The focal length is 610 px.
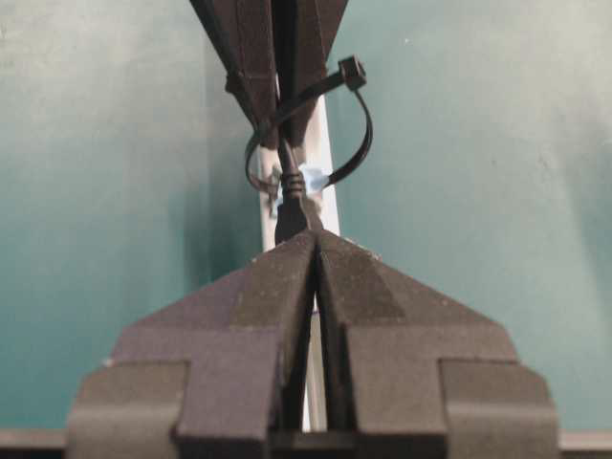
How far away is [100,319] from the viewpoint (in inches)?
9.47

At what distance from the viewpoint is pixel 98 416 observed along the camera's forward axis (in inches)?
2.60

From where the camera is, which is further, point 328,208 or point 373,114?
point 373,114

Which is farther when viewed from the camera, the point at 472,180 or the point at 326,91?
the point at 472,180

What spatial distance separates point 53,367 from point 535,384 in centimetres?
20.6

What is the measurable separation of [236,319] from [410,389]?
2.7 centimetres

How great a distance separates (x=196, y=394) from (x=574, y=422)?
0.214 metres

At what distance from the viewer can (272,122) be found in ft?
0.638

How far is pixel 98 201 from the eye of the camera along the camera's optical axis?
26.1 cm

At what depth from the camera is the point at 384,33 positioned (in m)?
0.305

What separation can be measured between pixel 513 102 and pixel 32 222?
0.744 ft

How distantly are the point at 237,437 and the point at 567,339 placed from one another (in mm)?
220

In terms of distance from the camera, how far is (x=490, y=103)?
29.3cm

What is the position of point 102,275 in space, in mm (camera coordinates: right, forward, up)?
(-78, 248, -21)

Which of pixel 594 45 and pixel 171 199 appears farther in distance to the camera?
pixel 594 45

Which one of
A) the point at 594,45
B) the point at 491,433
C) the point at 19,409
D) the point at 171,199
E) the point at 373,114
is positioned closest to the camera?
the point at 491,433

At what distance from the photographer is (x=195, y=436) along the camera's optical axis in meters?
0.064

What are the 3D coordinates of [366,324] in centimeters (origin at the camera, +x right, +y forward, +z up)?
(0.9, 8.1, -1.3)

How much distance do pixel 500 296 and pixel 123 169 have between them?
17.1 centimetres

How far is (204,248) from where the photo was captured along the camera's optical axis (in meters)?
0.255

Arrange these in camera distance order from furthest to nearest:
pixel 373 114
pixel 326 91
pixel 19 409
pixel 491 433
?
1. pixel 373 114
2. pixel 19 409
3. pixel 326 91
4. pixel 491 433

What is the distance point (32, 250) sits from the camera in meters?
0.250

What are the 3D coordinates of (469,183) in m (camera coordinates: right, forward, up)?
(0.079, 0.275, 0.019)
